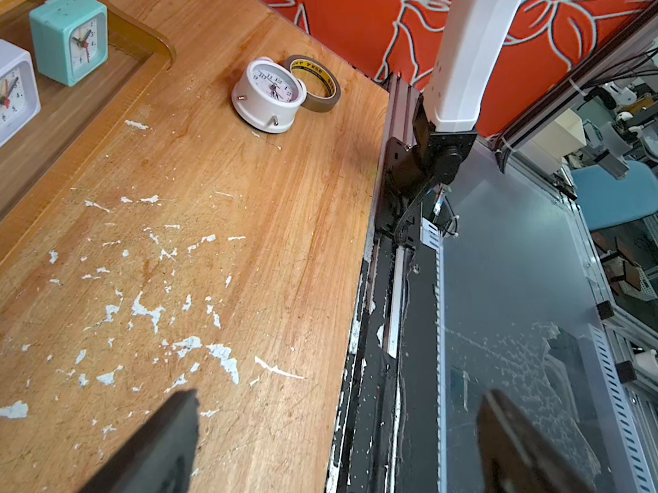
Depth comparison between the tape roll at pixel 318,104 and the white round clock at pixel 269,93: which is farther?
The tape roll.
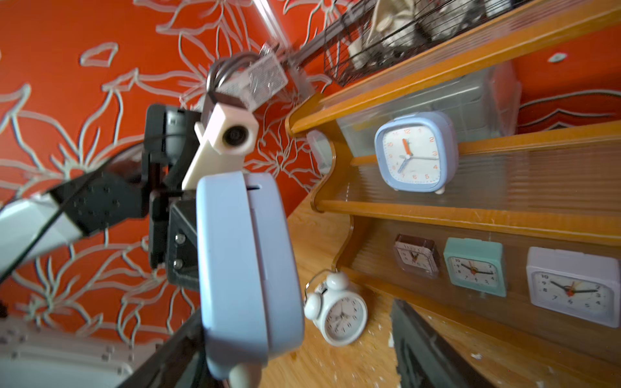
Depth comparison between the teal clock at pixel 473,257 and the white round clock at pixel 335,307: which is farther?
The white round clock.
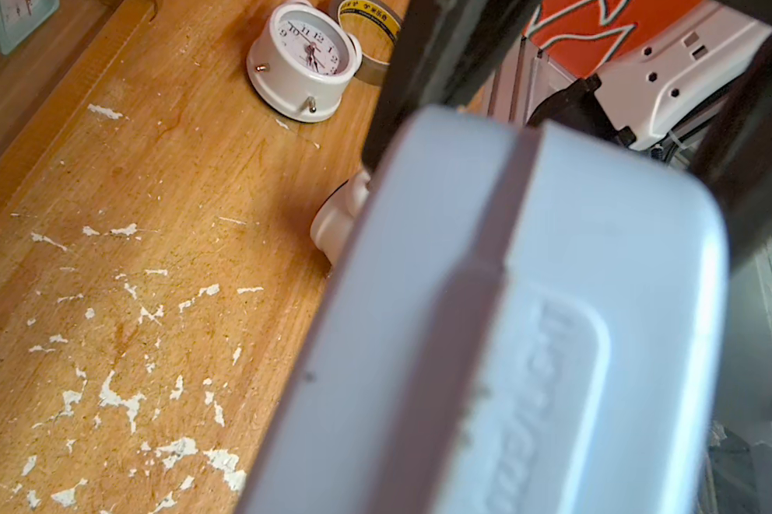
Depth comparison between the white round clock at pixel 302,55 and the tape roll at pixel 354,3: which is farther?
The tape roll.
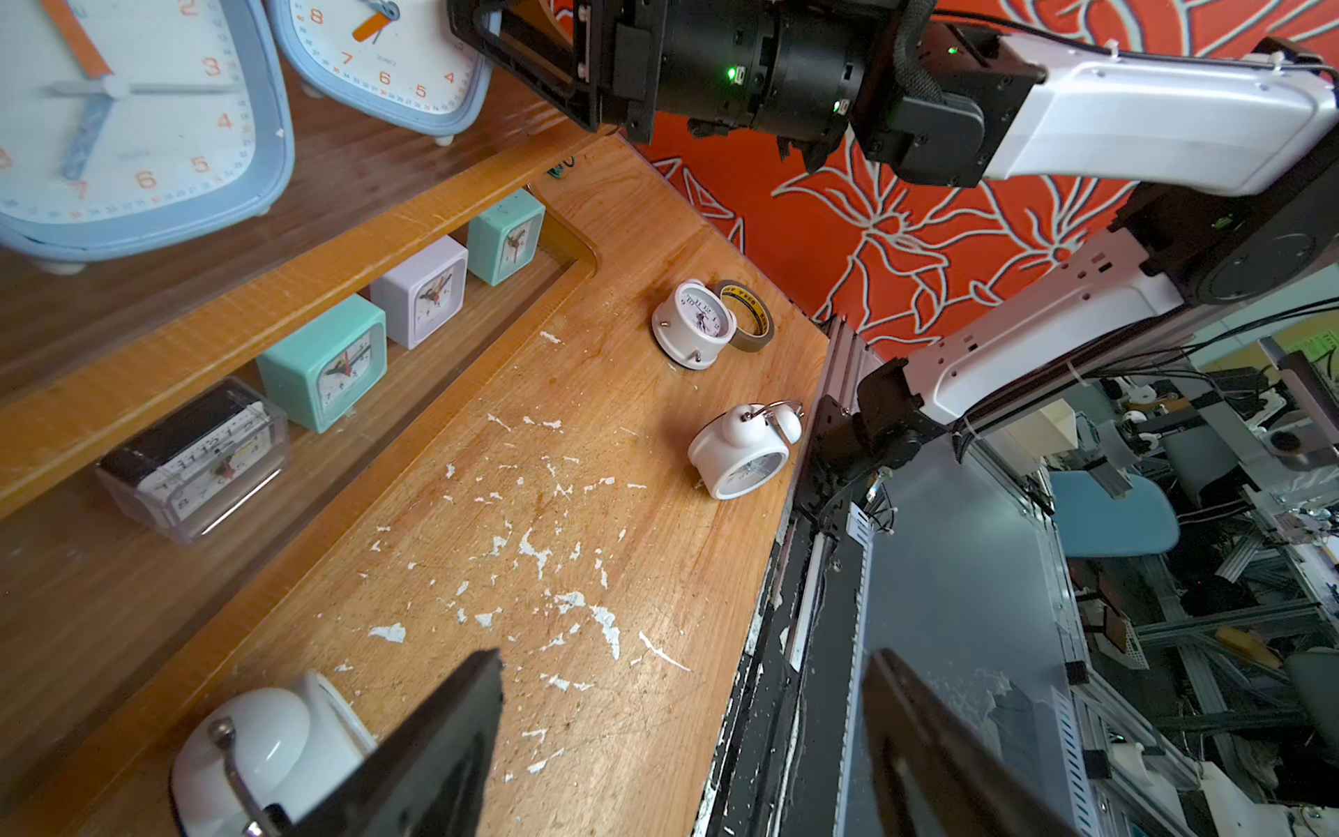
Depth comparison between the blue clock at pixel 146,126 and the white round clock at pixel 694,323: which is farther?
The white round clock.
